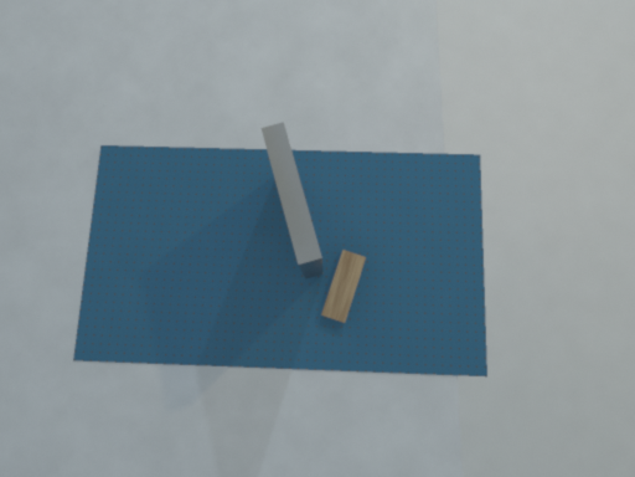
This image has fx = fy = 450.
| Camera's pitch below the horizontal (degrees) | 79° |
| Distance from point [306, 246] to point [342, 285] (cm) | 14 centimetres |
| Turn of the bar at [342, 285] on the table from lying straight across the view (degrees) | 71° |
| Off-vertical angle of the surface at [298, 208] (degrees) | 90° |
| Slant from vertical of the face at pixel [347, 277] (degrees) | 90° |
